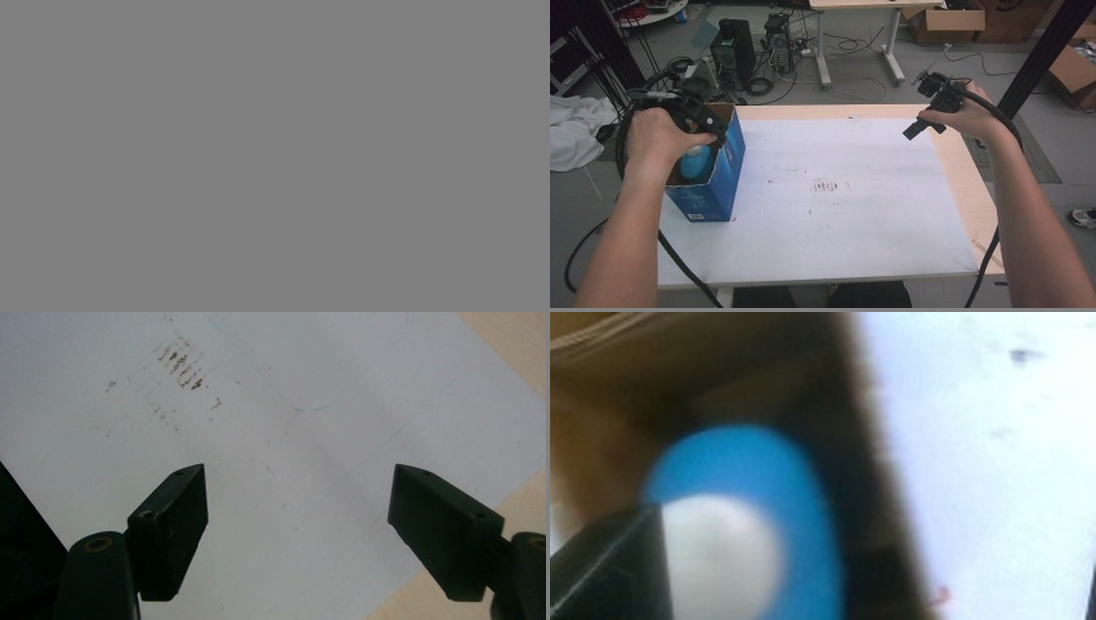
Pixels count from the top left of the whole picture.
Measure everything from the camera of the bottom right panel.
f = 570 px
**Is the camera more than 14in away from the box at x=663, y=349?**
No.

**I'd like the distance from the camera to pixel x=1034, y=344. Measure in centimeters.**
30.6

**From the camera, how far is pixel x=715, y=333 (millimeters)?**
205

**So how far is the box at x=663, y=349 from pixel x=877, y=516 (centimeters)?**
15.7

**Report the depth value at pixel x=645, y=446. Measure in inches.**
9.3

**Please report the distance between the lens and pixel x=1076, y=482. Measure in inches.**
12.0

